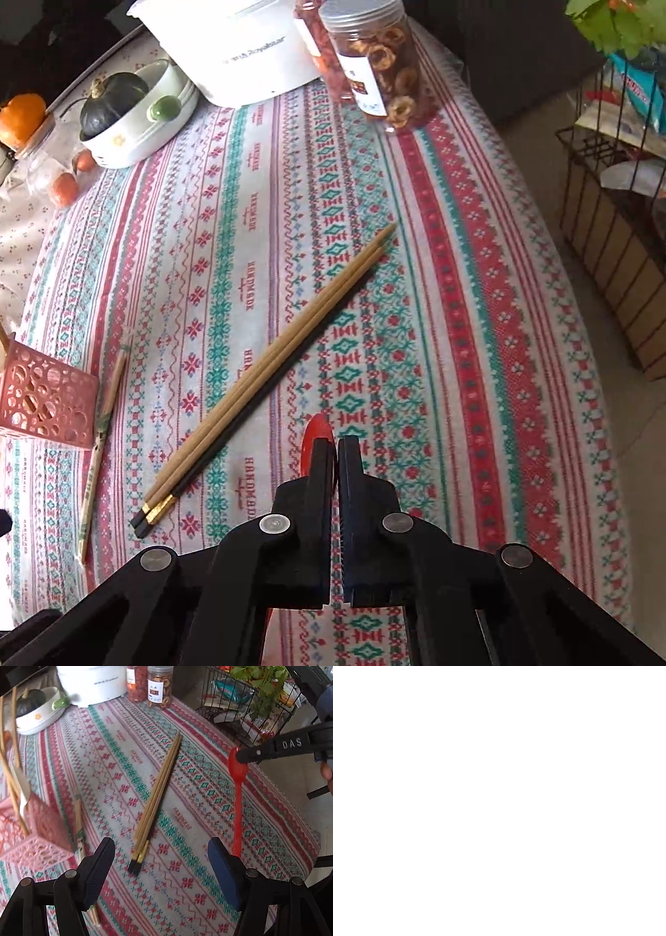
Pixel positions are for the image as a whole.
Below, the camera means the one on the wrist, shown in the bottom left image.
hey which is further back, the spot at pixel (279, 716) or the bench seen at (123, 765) spot at pixel (279, 716)
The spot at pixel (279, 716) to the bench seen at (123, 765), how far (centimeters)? 47.6
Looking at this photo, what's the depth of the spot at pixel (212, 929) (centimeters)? 16.9
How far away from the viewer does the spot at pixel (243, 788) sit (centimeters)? 27.6
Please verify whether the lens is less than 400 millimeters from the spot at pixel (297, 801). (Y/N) N
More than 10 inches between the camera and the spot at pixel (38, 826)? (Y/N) N
